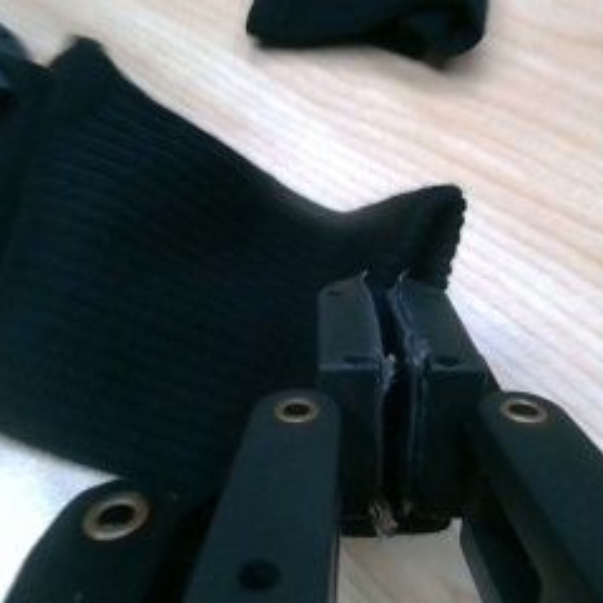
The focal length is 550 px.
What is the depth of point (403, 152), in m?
0.211
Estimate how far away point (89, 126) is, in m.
0.123
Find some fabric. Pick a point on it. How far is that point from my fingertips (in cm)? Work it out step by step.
Where the fingertips would meet: at (366, 333), depth ≈ 11.2 cm
Fabric: at (423, 28), depth ≈ 21.7 cm
Forward = object depth − fingertip depth = 21.7 − 11.2 = 10.5 cm
Right of the fingertips ≈ 3.1 cm
Down from the fingertips ≈ -11.5 cm
Straight-line distance = √(forward² + right² + down²) = √(10.5² + 3.1² + (-11.5)²) = 15.9 cm
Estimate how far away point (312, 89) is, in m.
0.232
